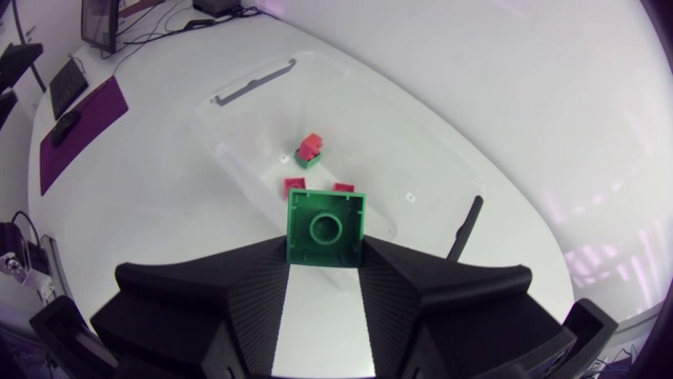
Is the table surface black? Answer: No, it's white.
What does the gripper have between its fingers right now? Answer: It is holding a green toy brick with a hollow, open side facing the camera.
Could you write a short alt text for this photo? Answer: A robot gripper with black fingers works with small toy bricks above a white table.
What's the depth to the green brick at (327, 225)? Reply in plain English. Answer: The camera is 109 millimeters from the green brick at (327, 225).
